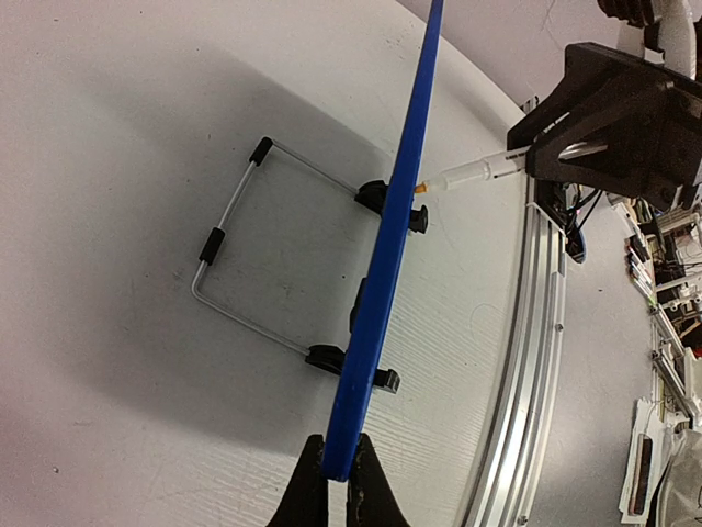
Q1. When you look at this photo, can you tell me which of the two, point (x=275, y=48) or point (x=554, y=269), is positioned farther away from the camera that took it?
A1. point (x=554, y=269)

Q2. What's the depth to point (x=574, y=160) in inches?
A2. 5.7in

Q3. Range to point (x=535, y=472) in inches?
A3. 13.0in

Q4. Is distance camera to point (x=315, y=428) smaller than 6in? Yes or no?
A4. no

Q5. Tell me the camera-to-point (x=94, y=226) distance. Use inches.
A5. 8.9in

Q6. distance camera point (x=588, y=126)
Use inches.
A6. 5.1in

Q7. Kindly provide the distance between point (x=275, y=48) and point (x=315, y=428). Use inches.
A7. 14.9in

